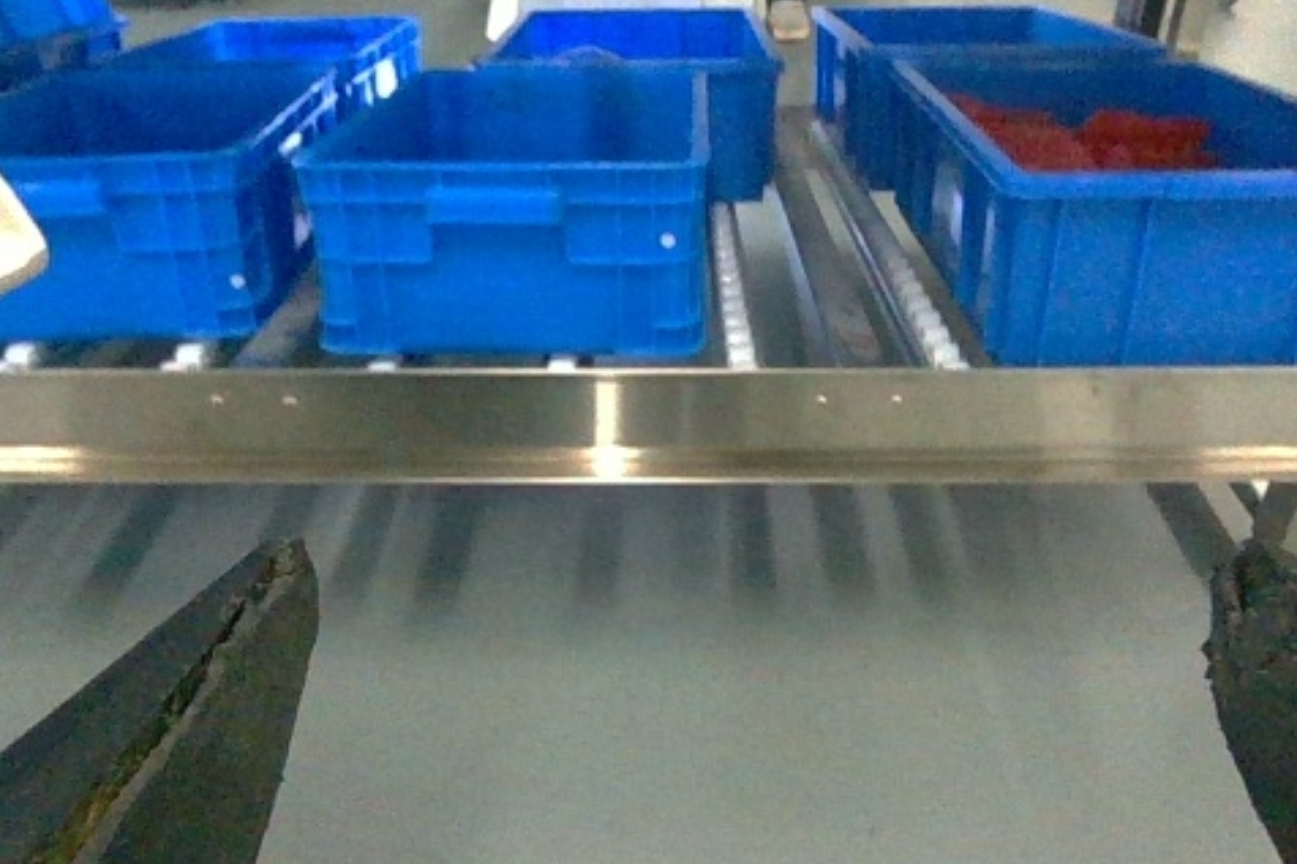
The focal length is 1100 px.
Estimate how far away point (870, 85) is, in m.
1.263
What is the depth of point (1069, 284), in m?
0.822
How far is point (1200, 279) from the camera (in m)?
0.813
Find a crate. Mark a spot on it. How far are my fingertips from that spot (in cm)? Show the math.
Where the fingertips would meet: at (751, 583), depth ≈ 10.1 cm
Crate: at (510, 208), depth ≈ 88.0 cm
Forward = object depth − fingertip depth = 88.0 − 10.1 = 77.9 cm
Right of the fingertips ≈ -12.4 cm
Down from the fingertips ≈ -12.6 cm
Total distance = √(forward² + right² + down²) = √(77.9² + (-12.4)² + (-12.6)²) = 79.9 cm
